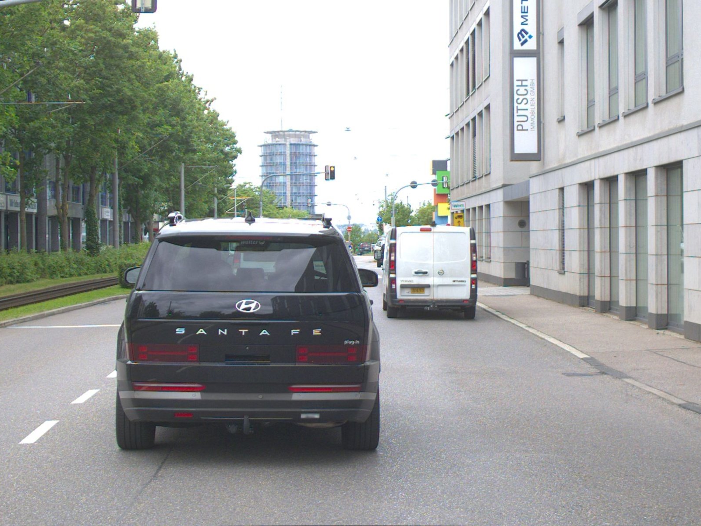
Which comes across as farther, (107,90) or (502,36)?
(107,90)

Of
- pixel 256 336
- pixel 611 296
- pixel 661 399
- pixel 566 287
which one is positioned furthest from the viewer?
pixel 566 287

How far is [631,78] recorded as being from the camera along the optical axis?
28.6 metres

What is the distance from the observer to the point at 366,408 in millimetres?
9760

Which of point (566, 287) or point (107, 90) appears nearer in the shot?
point (566, 287)

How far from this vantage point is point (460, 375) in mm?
18353

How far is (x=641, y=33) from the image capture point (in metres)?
28.3

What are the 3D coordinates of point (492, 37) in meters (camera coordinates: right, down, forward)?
(5.46, -8.62, 57.69)

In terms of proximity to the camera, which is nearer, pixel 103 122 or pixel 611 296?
pixel 611 296

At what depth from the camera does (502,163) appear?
181 feet

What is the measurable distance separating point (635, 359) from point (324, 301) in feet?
39.1

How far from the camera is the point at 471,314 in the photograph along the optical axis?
32800mm

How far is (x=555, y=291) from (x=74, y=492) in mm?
31306

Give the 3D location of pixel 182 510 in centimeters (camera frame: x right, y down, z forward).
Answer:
(-96, 141, 863)

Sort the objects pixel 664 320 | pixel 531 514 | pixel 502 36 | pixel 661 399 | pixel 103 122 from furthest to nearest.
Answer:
pixel 103 122 → pixel 502 36 → pixel 664 320 → pixel 661 399 → pixel 531 514

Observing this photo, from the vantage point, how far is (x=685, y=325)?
2544cm

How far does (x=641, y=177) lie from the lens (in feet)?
92.7

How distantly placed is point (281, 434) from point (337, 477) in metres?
0.67

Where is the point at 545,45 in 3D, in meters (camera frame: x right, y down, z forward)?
(5.09, -5.63, 39.21)

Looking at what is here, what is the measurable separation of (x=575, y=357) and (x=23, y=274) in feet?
110

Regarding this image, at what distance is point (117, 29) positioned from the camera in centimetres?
6641

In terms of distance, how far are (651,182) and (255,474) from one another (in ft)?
64.1

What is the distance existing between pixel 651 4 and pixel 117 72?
40.3 m
